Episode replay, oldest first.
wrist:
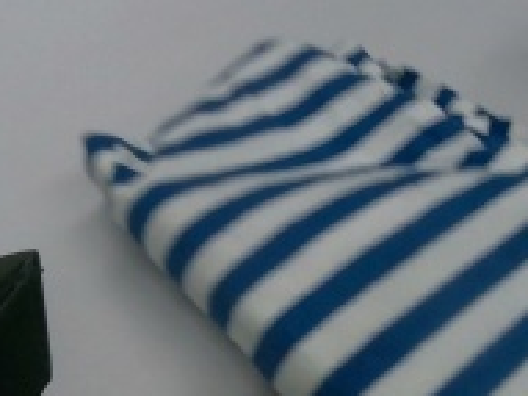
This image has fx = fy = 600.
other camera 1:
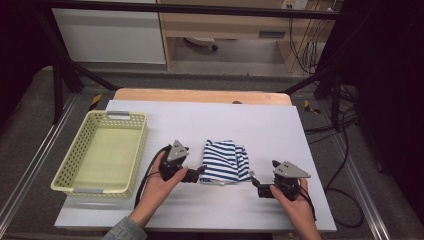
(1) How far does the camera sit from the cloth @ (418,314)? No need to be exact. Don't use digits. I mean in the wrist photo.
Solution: One hundred seventy-two millimetres.
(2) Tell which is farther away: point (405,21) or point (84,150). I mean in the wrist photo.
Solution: Point (405,21).
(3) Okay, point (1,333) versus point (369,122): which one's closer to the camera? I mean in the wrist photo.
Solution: Point (1,333).
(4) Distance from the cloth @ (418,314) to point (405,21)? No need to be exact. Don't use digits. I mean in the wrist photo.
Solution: Two hundred twenty-four millimetres.
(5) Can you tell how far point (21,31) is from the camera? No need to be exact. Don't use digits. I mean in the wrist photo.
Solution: Three hundred nineteen millimetres.
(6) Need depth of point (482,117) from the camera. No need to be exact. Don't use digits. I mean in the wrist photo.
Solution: Two hundred seventy millimetres.
